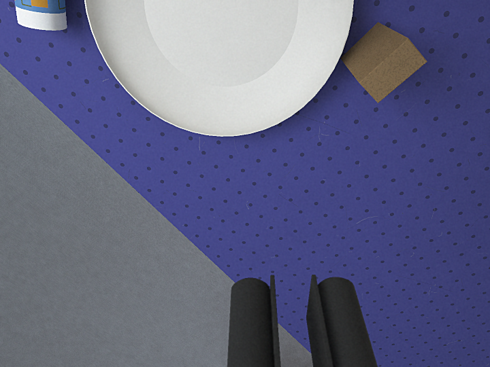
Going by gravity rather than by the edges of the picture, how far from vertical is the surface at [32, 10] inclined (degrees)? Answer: 81
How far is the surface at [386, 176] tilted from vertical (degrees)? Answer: 90
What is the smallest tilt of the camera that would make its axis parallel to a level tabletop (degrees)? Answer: 58
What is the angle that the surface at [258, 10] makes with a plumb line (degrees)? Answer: 90
